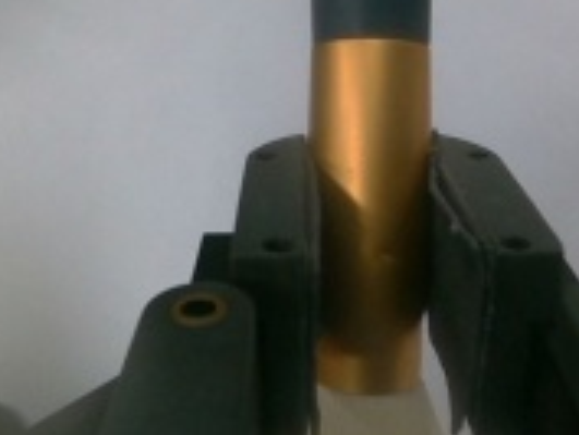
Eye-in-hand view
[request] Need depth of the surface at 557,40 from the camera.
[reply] That's 8.5 inches.
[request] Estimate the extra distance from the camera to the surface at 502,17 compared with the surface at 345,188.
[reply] My estimate is 5.7 inches.
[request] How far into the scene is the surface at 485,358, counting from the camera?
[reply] The surface at 485,358 sits about 2.8 inches away.
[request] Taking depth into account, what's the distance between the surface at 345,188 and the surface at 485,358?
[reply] I'd say 1.0 inches.
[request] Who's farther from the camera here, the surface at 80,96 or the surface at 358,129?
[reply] Looks like the surface at 80,96.
